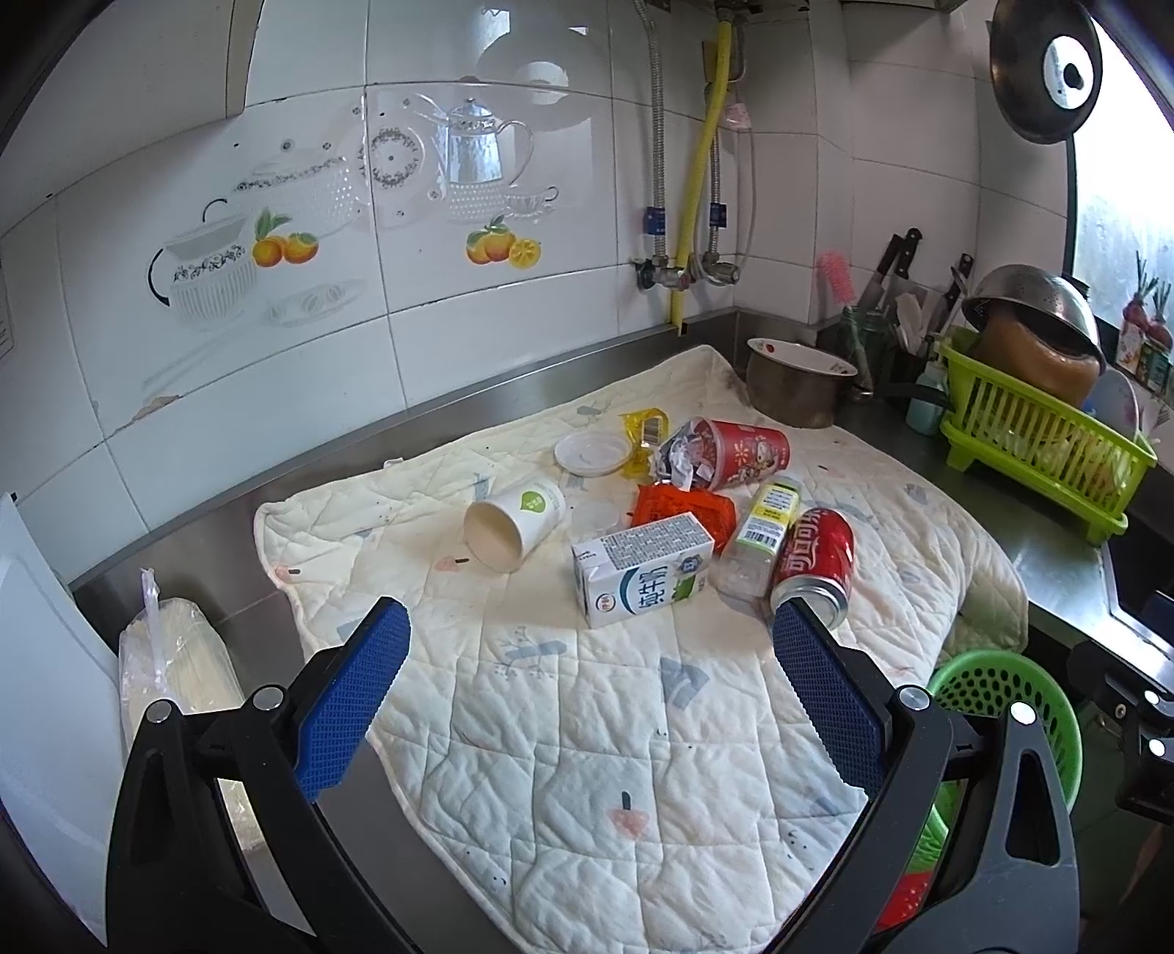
In a depth map coloured red for near and blue for far, would the white paper cup be redder than the white lid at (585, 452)? -> yes
Dragging both straight at the camera, does the white paper cup reach it before the white lid? -> yes
